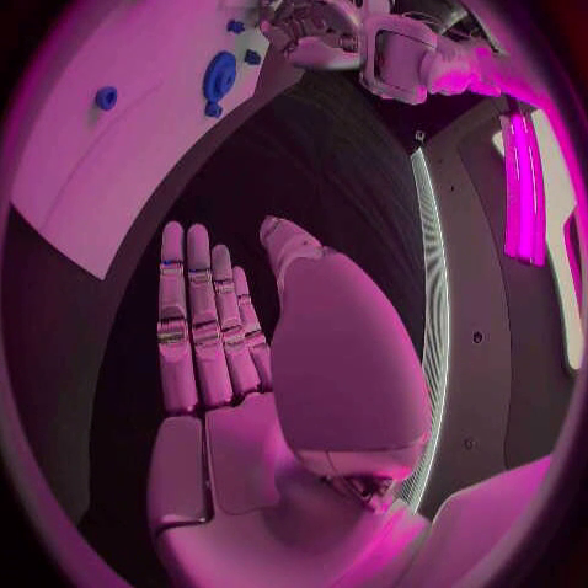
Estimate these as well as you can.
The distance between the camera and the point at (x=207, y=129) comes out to 0.200 metres.
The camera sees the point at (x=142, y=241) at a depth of 0.186 metres.
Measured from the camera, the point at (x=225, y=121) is 0.239 metres away.
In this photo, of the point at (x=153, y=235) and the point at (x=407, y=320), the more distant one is the point at (x=407, y=320).
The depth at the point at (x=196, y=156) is 0.223 metres.
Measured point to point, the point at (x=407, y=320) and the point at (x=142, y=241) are 1.291 metres apart.
